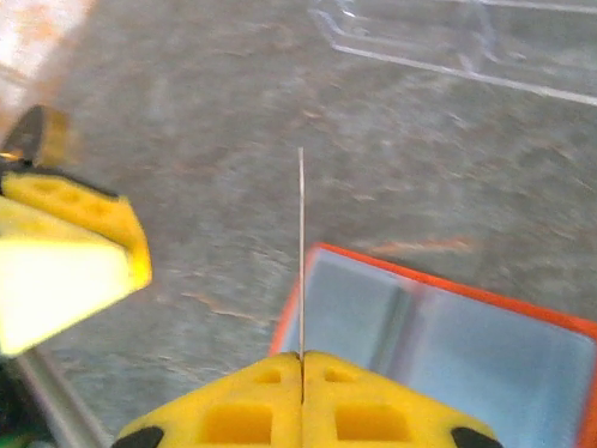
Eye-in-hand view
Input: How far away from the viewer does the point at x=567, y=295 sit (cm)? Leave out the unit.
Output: 17.3
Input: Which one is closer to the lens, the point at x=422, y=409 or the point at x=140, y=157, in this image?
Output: point at x=422, y=409
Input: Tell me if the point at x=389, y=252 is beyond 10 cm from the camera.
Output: yes
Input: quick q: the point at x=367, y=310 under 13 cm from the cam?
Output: no
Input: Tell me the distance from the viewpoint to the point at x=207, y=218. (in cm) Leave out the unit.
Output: 31.8
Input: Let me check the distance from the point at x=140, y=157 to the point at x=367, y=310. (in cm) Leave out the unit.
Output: 27.1
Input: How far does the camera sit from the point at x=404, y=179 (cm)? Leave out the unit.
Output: 23.0
